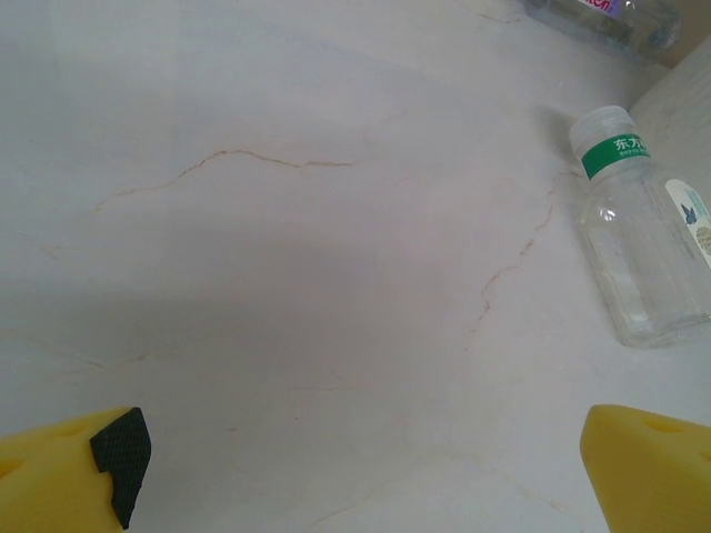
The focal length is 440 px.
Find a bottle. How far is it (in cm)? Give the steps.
Location: (642, 222)
Edges: (599, 110), (689, 337)
Apparent size = √((689 - 599)² + (337 - 110)²) = 244 px
Real size ≈ 15.8 cm
Depth = focal length × real size / apparent size = 440 × 15.8 / 244 = 28.5 cm
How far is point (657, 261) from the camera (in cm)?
26.2
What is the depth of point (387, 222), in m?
0.23
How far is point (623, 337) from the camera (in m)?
0.27
